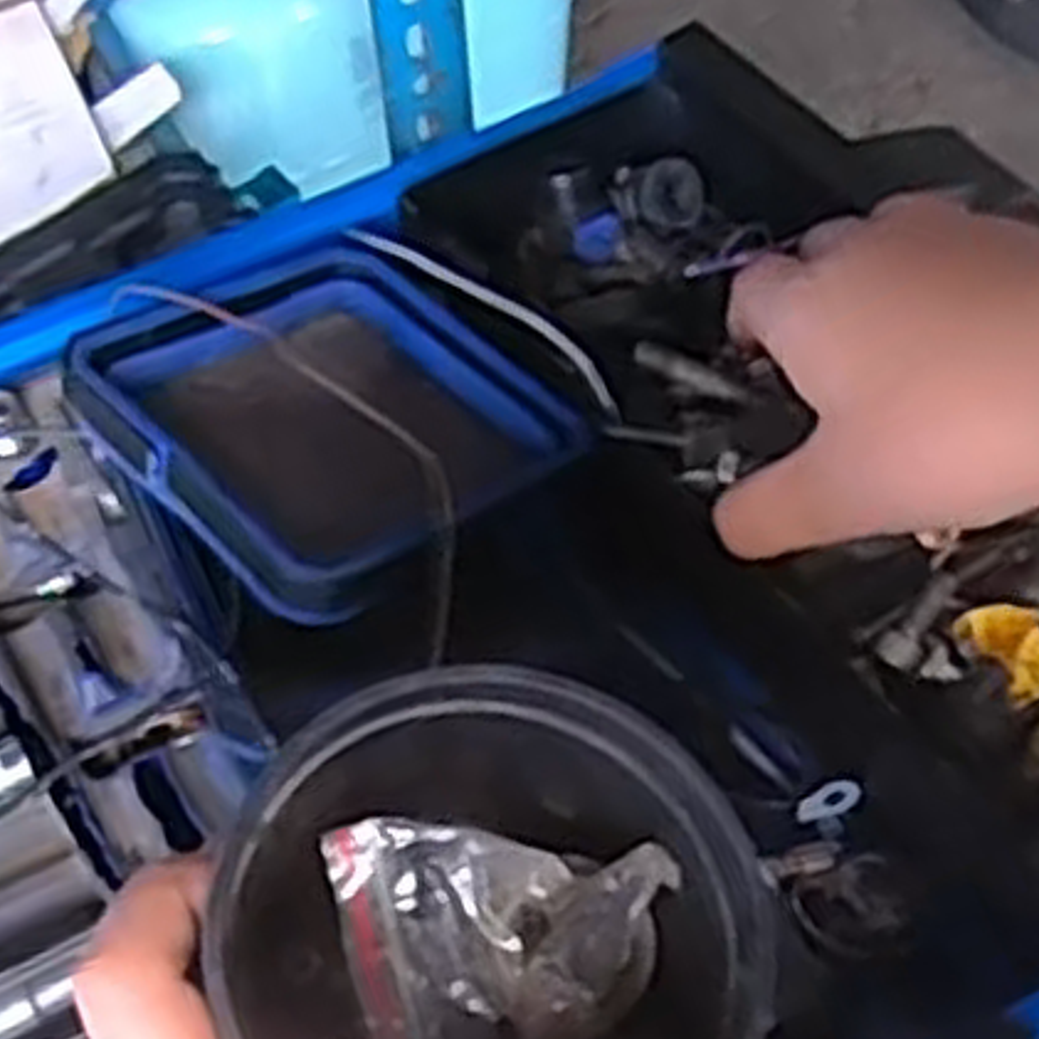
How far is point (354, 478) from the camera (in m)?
0.47
